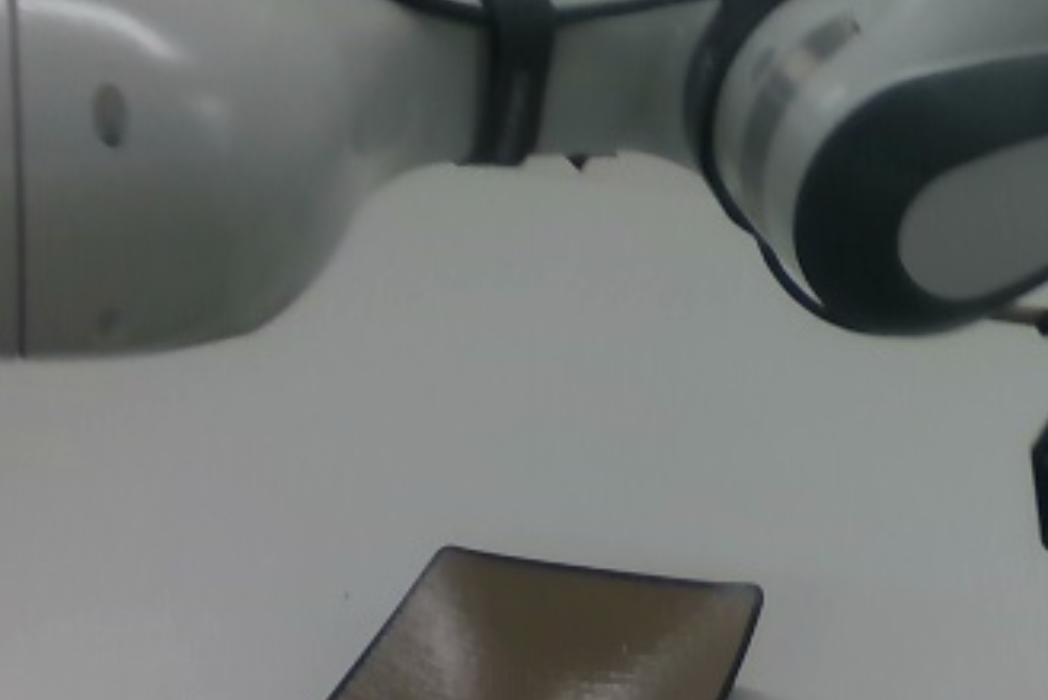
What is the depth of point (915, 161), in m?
0.555
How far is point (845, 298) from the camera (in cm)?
58.5
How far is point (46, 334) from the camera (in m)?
0.488
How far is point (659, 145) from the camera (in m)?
0.668
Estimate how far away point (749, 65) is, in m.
0.610
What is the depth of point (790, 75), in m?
0.588
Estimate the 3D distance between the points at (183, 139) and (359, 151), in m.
0.077
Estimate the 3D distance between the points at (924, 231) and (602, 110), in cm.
13.8
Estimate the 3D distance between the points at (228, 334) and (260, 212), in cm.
4.3
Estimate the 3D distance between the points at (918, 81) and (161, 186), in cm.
21.3
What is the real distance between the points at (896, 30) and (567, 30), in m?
0.119
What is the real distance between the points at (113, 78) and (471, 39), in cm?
15.8
